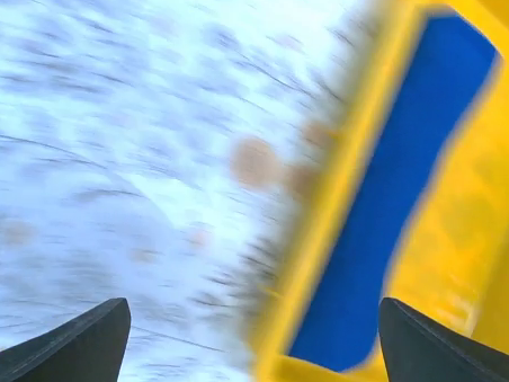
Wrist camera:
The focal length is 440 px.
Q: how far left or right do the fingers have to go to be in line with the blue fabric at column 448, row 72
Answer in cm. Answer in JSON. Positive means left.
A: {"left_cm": -16.4}
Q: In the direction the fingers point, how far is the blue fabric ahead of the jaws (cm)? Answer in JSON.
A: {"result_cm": 27.8}
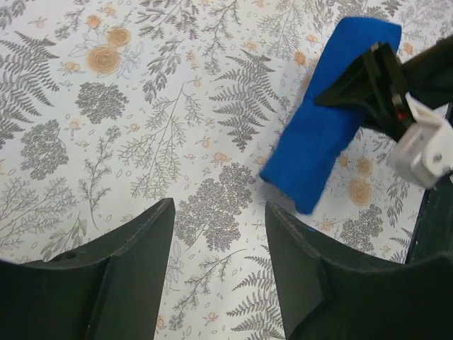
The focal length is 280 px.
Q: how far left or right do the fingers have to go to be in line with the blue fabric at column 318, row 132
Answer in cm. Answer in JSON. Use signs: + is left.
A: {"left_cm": -11.5}
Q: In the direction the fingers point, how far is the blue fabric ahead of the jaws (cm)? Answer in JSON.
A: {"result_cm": 16.2}
